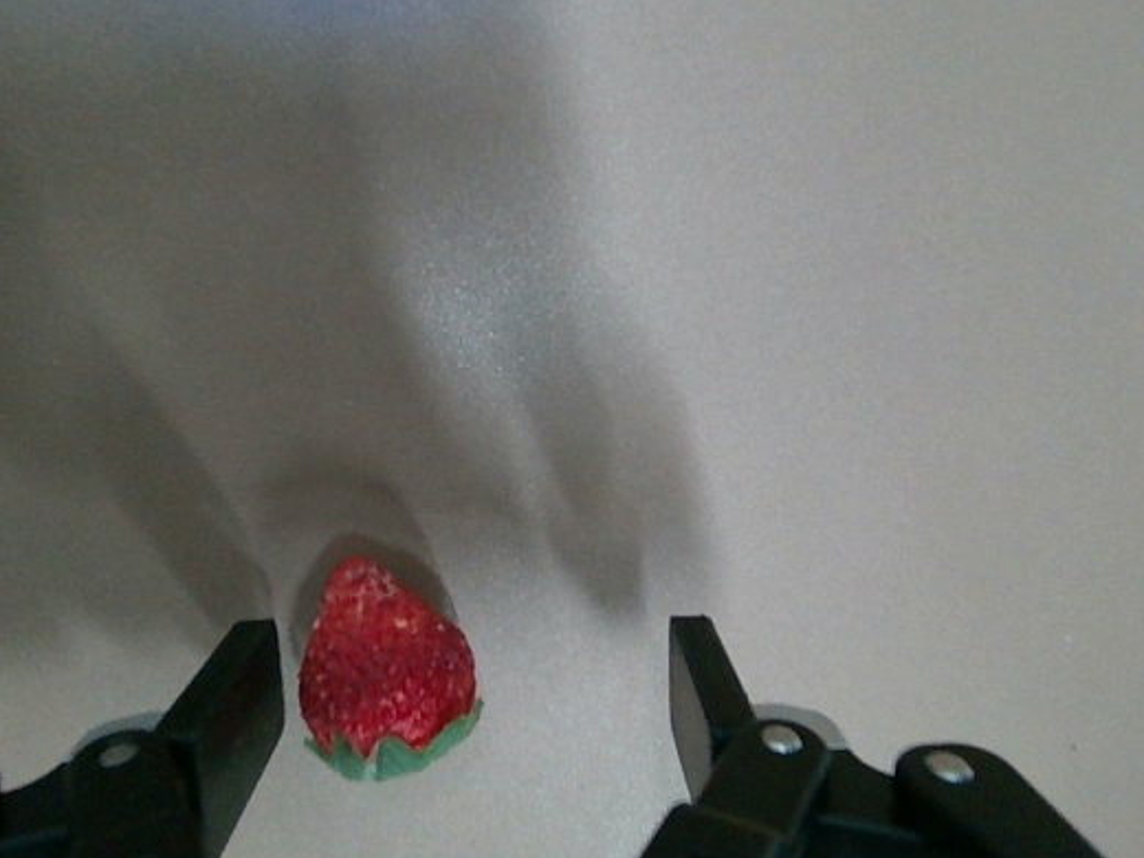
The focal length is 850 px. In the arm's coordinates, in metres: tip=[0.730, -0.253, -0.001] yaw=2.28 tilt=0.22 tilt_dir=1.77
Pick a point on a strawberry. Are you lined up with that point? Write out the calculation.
Strawberry: at (388, 687)
Going straight down, the gripper lands at: (477, 680)
Error right in the picture ≈ -0.017 m
Error up in the picture ≈ 0.013 m
Picture right, in the arm's axes = (cos(yaw), sin(yaw)) = (cos(2.28), sin(2.28)) = (-0.651, 0.759)
Picture up, in the arm's axes = (-sin(yaw), cos(yaw)) = (-0.759, -0.651)
Move = error right × picture right + error up × picture up = -0.017 × (-0.651, 0.759) + 0.013 × (-0.759, -0.651) = (0.001, -0.021) m
New position = tip + move = (0.730, -0.253) + (0.001, -0.021) = (0.731, -0.274) m
Distance to move = √(0.001² + (-0.021)²) = 0.021 m
Lined up (within 0.02 m)? 0.021 ≥ 0.02, so no
